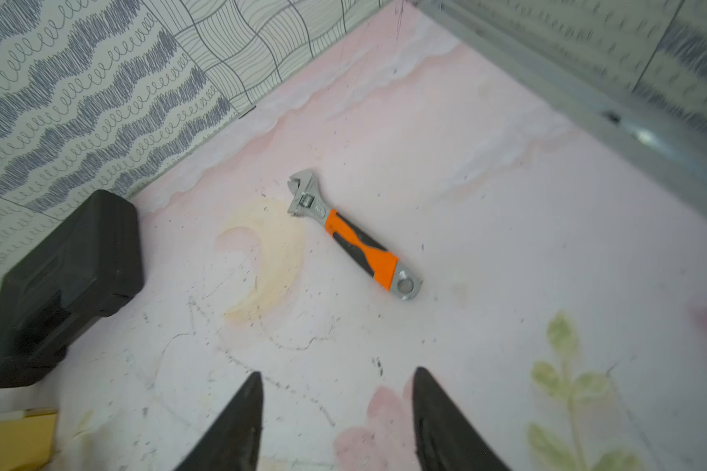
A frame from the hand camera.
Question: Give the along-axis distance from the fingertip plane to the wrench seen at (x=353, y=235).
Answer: 0.174 m or so.

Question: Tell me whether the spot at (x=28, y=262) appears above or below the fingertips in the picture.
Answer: In the picture, the spot at (x=28, y=262) is above the fingertips.

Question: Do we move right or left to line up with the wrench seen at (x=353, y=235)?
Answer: I'd say right.

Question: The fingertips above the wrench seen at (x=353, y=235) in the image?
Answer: No.

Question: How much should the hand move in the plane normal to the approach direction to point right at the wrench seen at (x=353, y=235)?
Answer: Go 0.017 m to the right and 0.032 m down.

